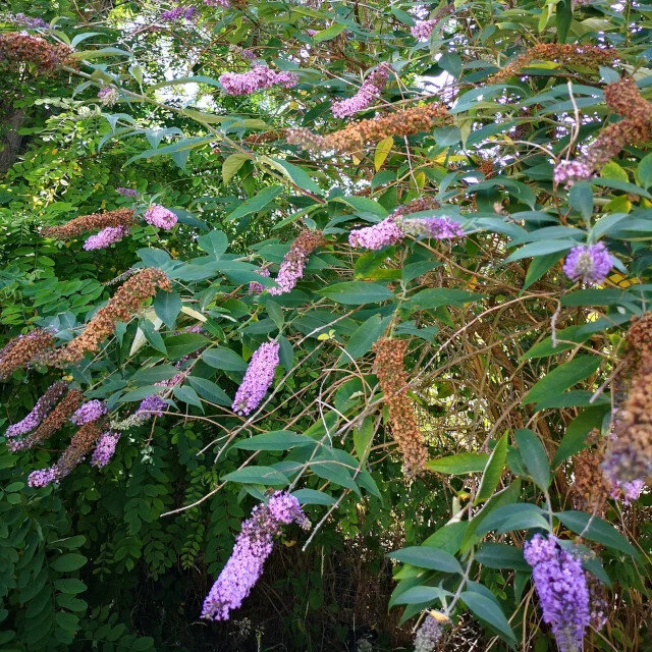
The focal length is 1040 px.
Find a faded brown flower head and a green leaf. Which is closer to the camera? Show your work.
Faded brown flower head: at (373, 128), depth ~ 131.0 cm
Green leaf: at (562, 378), depth ~ 115.2 cm
Comparison: 115.2 < 131.0
Closer: green leaf
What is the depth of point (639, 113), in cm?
113.4
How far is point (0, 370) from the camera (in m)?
1.422
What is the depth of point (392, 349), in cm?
122.9
